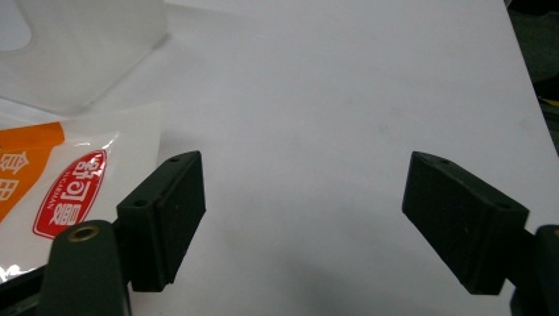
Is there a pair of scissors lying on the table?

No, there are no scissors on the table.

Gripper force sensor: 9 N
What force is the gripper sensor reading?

The gripper force sensor reads 9 N.

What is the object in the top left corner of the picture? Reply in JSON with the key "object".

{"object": "translucent plastic container"}

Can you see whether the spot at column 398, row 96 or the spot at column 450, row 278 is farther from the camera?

The spot at column 398, row 96

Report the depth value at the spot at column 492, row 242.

6.7 centimetres

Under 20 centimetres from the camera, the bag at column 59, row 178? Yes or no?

Yes

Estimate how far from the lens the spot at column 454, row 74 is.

22.1 centimetres

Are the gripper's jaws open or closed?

Open, spread apart

